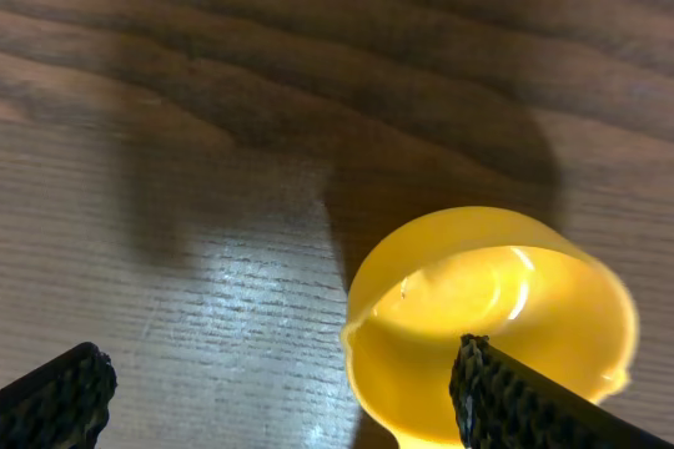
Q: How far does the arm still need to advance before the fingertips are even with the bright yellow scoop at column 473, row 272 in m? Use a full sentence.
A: The bright yellow scoop lies ahead of the gripper tips, along the gripper axis, by 0.028 meters.
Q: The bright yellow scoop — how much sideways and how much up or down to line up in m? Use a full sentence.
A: The alignment correction needed for the bright yellow scoop in the gripper's frame is 0.055 meters to the right and 0.009 meters up.
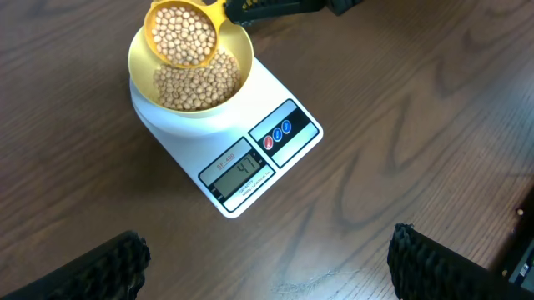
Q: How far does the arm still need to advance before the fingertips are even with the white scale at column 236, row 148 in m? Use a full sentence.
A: The white scale lies ahead of the gripper tips, along the gripper axis, by 0.202 meters.
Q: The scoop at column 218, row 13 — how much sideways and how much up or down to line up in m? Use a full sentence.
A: The alignment correction needed for the scoop at column 218, row 13 in the gripper's frame is 0.043 meters to the left and 0.076 meters up.
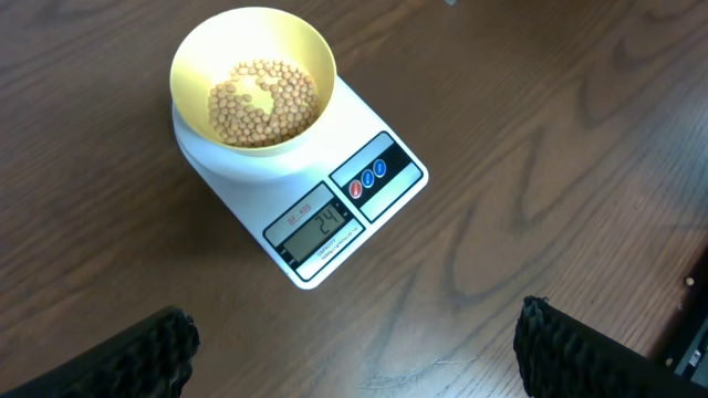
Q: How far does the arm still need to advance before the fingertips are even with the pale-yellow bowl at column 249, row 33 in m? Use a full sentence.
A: The pale-yellow bowl lies ahead of the gripper tips, along the gripper axis, by 0.247 meters.
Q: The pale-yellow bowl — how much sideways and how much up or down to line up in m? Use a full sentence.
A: The alignment correction needed for the pale-yellow bowl in the gripper's frame is 0.087 meters to the left and 0.065 meters up.
